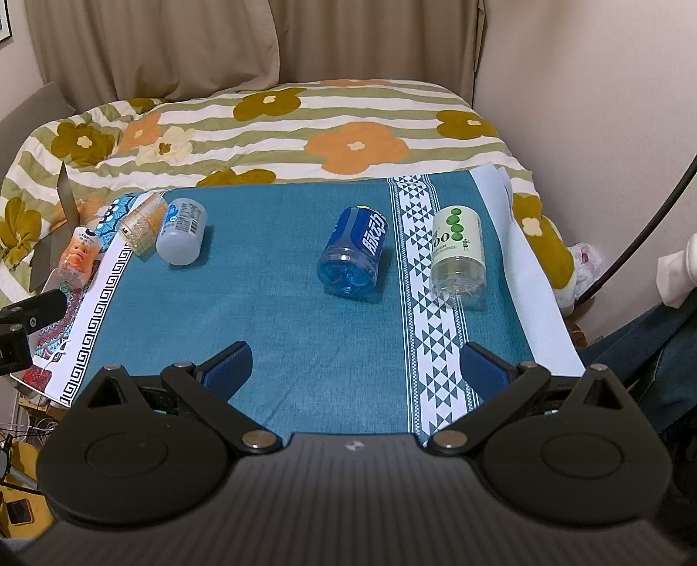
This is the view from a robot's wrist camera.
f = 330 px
- Suppose the lens faces south horizontally: is the white-blue cup at (182, 237) more to the west or east of the image centre?
= east
- Which way, right or left, should the view swing so the shot moves off the white-green cup at (458, 257) and onto the white-blue cup at (182, 237)?
= left
- Would a robot that believes the pink-orange cup at (79, 257) is further left than the blue cup at (355, 253) in this view be mistaken?
= no
- If the picture were reflected across its vertical centre line, is the blue cup at (355, 253) then to the right or left of the pink-orange cup at (79, 257)?
= left
